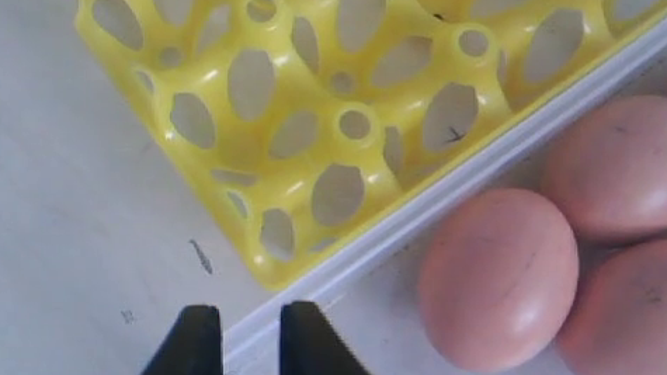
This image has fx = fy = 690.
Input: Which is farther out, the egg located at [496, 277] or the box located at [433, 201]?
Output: the box
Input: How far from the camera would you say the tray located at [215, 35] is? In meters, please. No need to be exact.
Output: 0.26 meters
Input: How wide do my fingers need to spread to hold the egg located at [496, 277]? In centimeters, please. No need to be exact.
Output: 5 centimeters
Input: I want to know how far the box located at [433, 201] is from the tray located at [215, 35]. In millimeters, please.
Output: 98 millimeters
